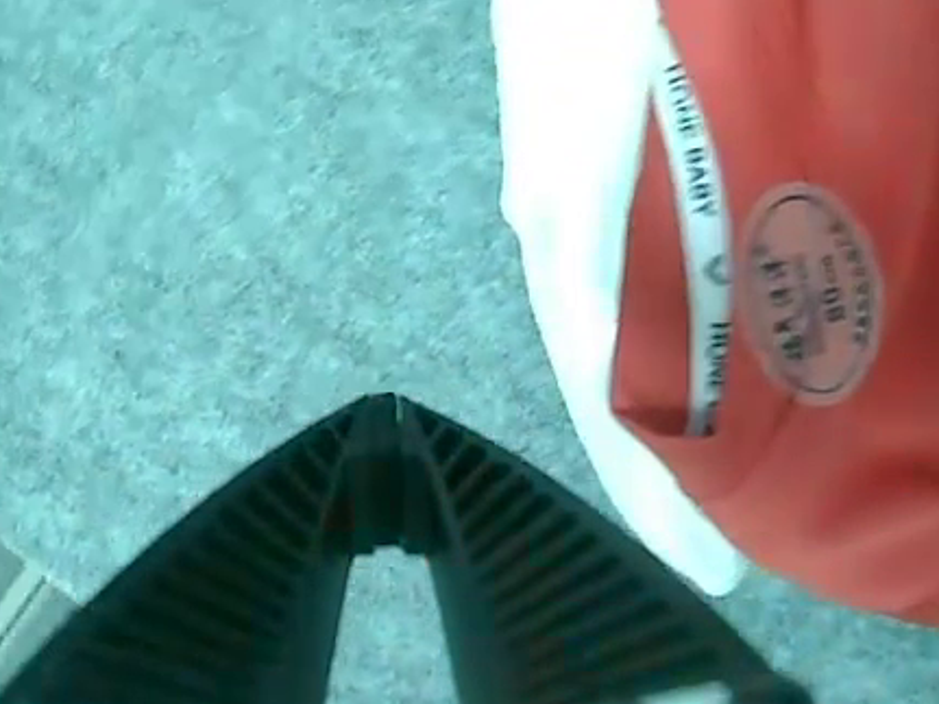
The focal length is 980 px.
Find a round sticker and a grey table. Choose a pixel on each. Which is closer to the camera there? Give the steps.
Round sticker: at (820, 293), depth ≈ 16.2 cm
Grey table: at (136, 57), depth ≈ 23.1 cm
Compare the depths: 16.2 < 23.1
Closer to the camera: round sticker
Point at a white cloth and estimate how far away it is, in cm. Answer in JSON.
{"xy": [574, 147], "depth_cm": 19.5}
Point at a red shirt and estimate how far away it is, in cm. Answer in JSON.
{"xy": [896, 57], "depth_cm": 16.4}
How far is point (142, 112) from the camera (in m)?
0.233
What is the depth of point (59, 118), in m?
0.236
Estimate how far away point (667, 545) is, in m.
0.188
